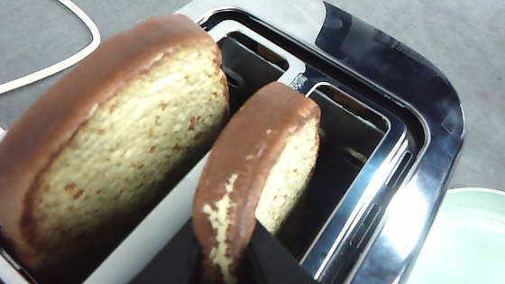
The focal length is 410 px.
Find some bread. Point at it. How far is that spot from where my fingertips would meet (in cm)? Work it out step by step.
Where the fingertips would meet: at (226, 222), depth ≈ 12.3 cm
Bread: at (78, 170), depth ≈ 13.2 cm
Forward = object depth − fingertip depth = 13.2 − 12.3 = 0.9 cm
Right of the fingertips ≈ -4.7 cm
Down from the fingertips ≈ -1.5 cm
Distance = √(forward² + right² + down²) = √(0.9² + (-4.7)² + (-1.5)²) = 5.0 cm
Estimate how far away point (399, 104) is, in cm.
19.0
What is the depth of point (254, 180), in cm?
9.3
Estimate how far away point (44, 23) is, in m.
0.455
